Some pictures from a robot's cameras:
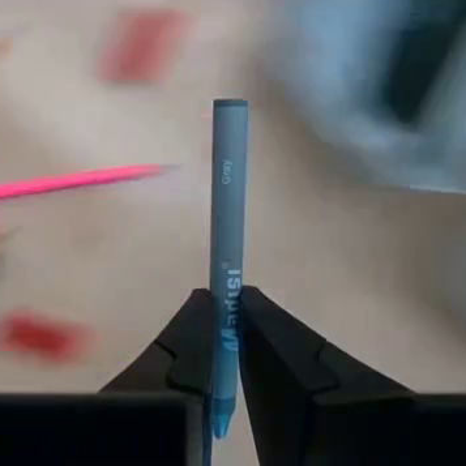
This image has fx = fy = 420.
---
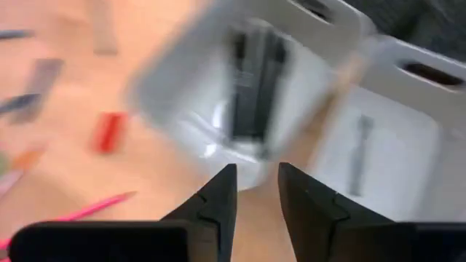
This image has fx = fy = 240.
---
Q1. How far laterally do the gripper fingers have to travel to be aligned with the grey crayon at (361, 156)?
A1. Looks like 13.1 centimeters to the right.

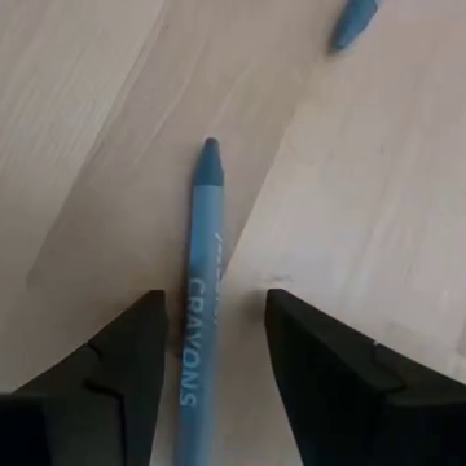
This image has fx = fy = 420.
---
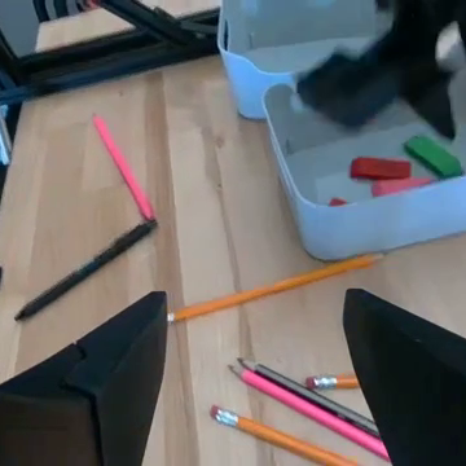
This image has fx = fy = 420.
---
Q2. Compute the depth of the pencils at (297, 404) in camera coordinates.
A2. Approximately 27.3 centimeters.

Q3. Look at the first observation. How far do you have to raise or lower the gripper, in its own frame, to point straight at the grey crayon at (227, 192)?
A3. Around 3.1 centimeters up, I think.

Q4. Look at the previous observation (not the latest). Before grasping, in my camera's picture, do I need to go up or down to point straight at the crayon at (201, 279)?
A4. In the picture, up.

